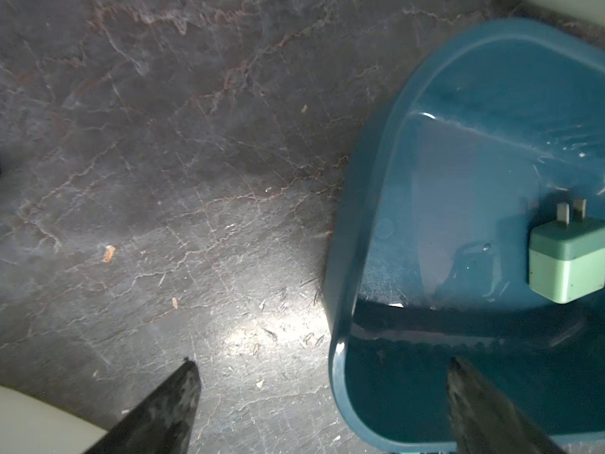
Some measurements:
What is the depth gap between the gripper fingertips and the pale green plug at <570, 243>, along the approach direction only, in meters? 0.085
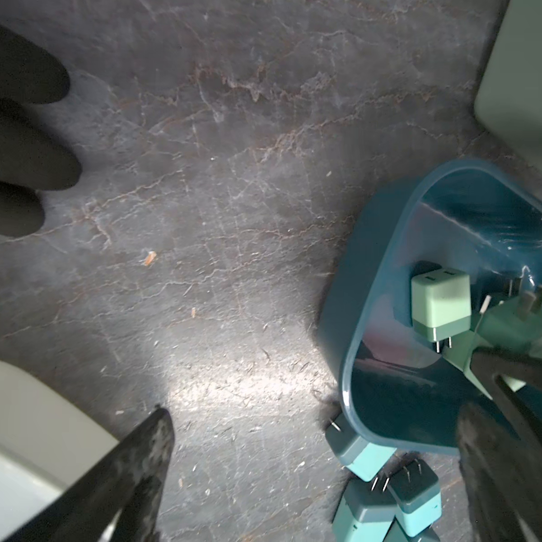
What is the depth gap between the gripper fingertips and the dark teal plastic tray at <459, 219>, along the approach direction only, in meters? 0.173
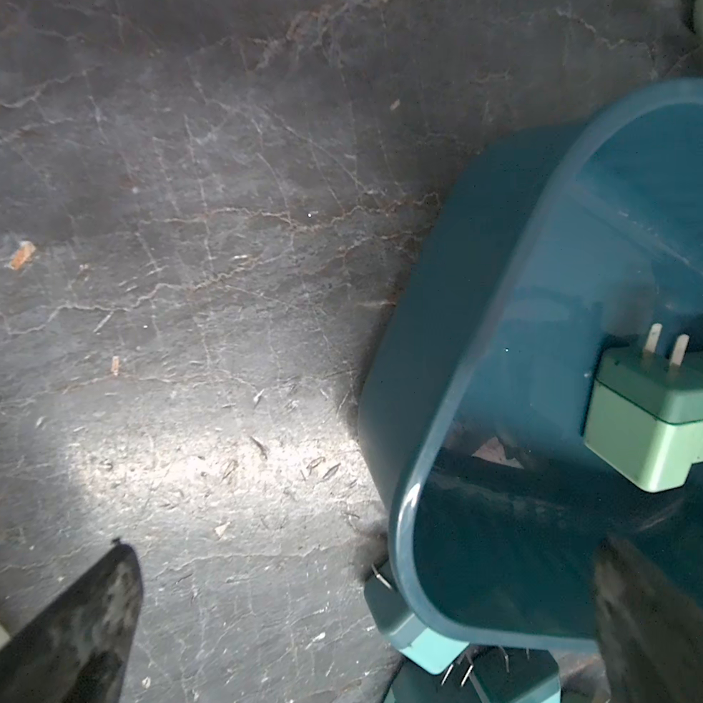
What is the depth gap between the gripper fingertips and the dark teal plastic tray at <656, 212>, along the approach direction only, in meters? 0.138
